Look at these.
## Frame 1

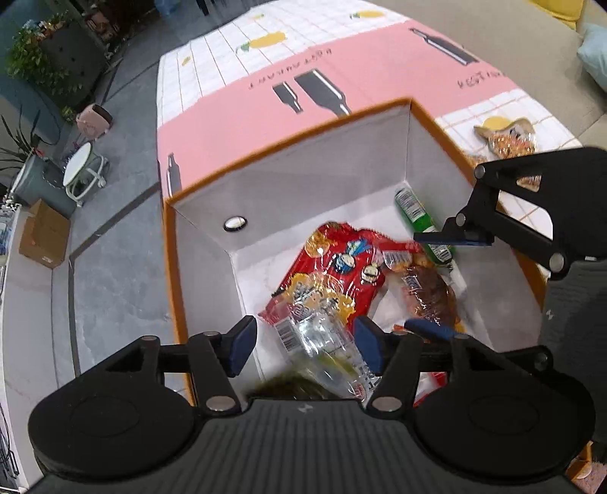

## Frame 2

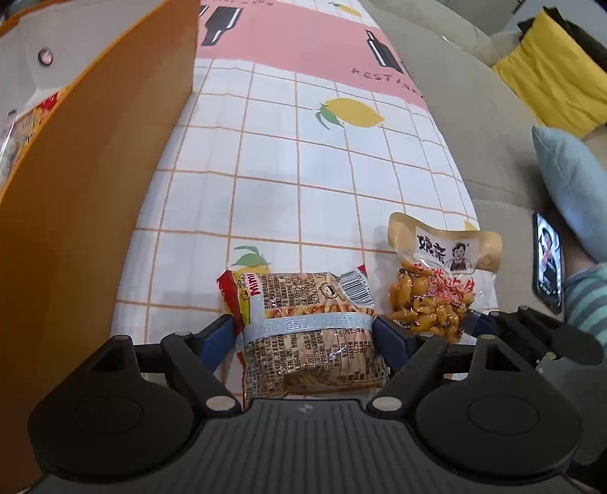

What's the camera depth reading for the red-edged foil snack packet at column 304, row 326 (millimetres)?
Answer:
around 127 millimetres
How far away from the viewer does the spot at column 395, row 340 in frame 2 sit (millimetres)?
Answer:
around 109 millimetres
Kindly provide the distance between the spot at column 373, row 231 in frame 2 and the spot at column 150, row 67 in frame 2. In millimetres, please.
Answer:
around 189 millimetres
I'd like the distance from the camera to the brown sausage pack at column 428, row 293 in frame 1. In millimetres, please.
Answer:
around 207 millimetres
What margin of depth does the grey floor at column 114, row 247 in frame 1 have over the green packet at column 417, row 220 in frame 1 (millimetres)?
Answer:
around 685 millimetres
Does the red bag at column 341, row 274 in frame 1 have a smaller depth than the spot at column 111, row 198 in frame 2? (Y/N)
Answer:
N
